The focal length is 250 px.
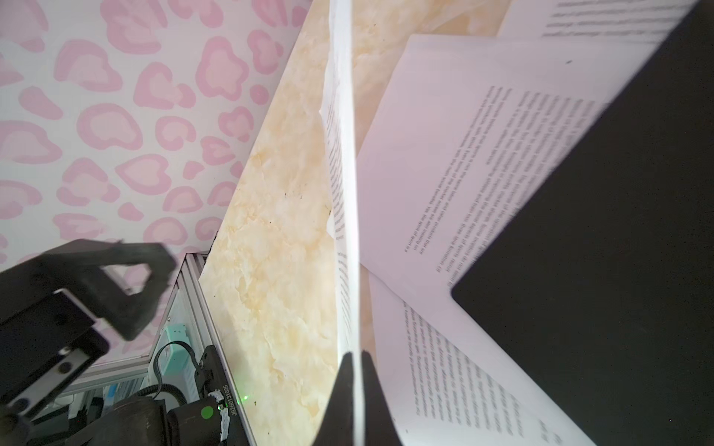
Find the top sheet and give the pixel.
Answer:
(344, 194)

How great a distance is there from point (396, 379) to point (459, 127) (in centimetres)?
20.4

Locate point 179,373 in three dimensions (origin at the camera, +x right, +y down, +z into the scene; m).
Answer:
(-0.319, 0.256, 0.455)

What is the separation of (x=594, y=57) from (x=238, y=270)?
1.465ft

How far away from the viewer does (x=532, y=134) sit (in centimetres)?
17.4

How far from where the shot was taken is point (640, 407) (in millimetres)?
127

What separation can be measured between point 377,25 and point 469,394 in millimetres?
345

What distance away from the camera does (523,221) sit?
169 mm

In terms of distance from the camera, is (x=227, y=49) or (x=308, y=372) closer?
(x=308, y=372)

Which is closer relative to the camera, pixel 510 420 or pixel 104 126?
pixel 510 420

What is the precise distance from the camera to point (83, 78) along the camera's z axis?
0.334 metres

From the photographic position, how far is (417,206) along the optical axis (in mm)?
221

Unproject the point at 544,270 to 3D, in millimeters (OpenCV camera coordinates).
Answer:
(120, 28, 158)

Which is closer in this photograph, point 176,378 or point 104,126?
point 104,126

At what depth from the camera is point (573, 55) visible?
0.543 ft

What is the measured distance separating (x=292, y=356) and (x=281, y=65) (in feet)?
1.531

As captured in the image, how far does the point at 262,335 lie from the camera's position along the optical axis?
33.7cm

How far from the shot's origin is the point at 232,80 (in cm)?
43.9
